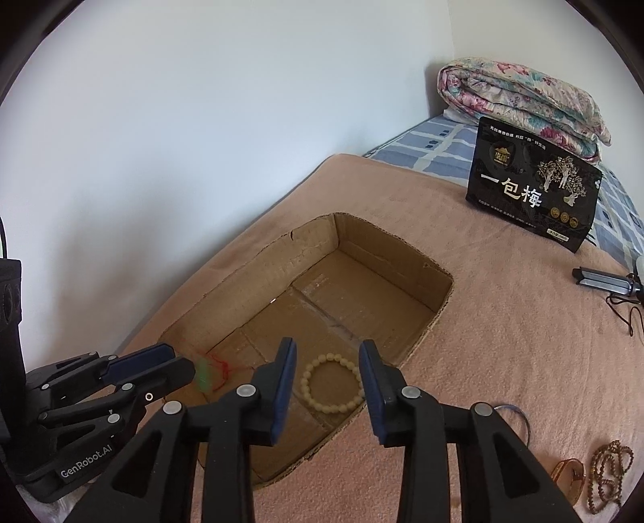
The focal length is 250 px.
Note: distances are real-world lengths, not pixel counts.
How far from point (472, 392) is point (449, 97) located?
0.98 meters

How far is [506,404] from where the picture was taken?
0.17 metres

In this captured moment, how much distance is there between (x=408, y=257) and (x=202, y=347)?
239mm

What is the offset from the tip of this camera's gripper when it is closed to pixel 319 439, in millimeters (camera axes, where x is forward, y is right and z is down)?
(52, -5, 101)

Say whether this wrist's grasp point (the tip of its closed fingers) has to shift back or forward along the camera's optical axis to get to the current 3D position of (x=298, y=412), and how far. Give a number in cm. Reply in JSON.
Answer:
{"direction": "forward", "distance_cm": 7.0}

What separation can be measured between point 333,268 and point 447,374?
17.8 centimetres

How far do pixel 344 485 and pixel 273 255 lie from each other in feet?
0.79

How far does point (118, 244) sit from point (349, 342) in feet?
1.07

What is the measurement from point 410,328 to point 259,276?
0.552 ft

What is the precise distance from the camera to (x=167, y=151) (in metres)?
0.25

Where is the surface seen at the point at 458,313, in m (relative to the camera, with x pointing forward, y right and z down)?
(0.241, 0.147, 0.037)

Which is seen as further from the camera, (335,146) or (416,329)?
(335,146)

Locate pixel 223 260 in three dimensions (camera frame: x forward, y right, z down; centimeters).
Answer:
(35.4, -15.3, -2.9)

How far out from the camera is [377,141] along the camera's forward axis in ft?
1.99

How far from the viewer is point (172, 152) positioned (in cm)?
26.0

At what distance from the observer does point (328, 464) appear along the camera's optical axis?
170mm

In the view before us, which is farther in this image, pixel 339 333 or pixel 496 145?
pixel 496 145

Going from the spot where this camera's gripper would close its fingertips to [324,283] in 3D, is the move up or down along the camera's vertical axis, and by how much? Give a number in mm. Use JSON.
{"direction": "up", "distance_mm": 32}

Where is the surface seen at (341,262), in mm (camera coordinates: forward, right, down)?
(304, 22, -20)

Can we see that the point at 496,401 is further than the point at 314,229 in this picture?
No

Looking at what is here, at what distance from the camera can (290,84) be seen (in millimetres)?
337

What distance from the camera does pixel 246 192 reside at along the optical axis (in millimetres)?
387

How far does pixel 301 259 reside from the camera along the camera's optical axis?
0.29 metres

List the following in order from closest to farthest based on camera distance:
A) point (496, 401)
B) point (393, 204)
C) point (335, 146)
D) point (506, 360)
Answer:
1. point (496, 401)
2. point (506, 360)
3. point (393, 204)
4. point (335, 146)

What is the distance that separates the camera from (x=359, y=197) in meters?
0.40

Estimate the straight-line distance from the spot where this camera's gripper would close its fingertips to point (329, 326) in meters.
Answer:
0.12

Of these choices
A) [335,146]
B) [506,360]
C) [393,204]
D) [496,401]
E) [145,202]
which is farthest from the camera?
[335,146]
